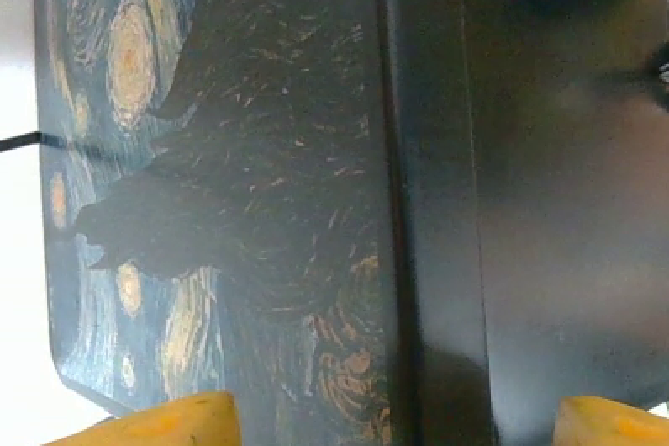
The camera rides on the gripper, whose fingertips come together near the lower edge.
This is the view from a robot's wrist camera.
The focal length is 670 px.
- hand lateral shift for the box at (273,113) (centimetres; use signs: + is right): -2
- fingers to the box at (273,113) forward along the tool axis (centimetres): 3
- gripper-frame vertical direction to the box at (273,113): up
